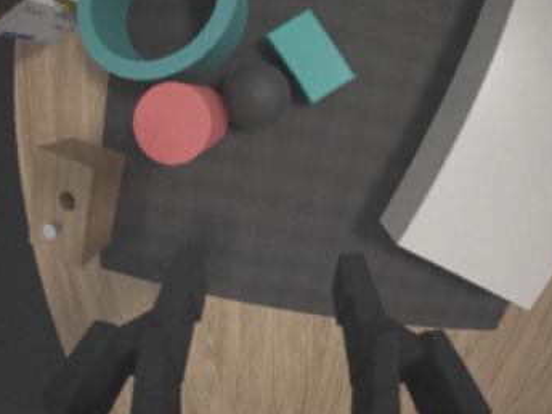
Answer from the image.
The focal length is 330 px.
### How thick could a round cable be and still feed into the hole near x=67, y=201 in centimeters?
1.3

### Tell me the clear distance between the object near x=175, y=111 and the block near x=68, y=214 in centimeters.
3.9

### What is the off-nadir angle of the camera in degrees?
18

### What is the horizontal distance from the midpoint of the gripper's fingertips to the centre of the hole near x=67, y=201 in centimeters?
13.2

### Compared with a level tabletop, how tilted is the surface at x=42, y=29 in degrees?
90

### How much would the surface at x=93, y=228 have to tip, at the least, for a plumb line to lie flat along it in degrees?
0

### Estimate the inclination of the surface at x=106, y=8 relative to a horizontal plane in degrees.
90

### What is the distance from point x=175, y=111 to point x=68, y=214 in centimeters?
10.2

